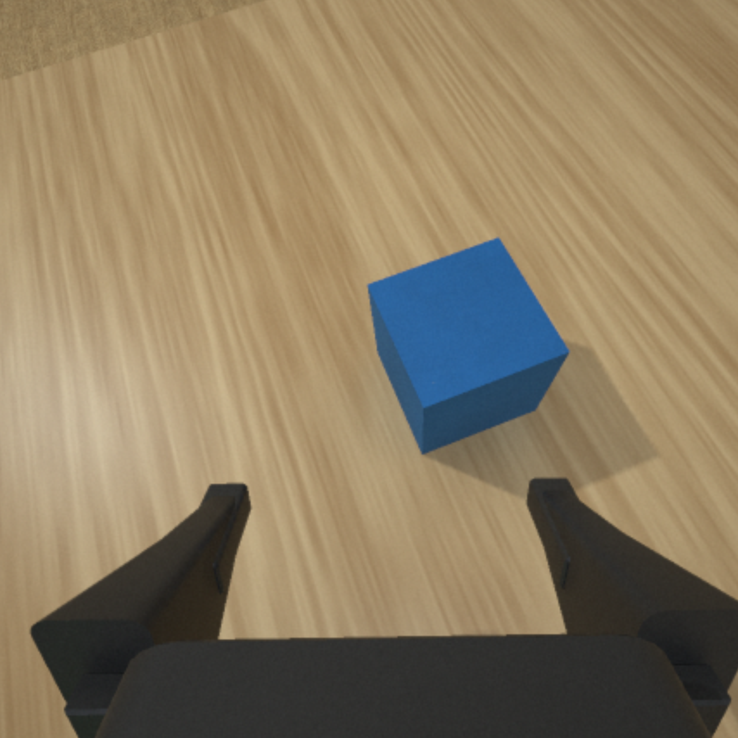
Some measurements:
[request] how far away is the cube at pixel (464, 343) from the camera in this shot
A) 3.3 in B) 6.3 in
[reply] B
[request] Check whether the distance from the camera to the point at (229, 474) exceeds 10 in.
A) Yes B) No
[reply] B
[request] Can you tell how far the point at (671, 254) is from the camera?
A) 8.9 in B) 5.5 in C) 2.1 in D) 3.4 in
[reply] A
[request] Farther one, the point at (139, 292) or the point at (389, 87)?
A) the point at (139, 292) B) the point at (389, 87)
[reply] B
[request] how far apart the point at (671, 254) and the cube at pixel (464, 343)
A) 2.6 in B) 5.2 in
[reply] B
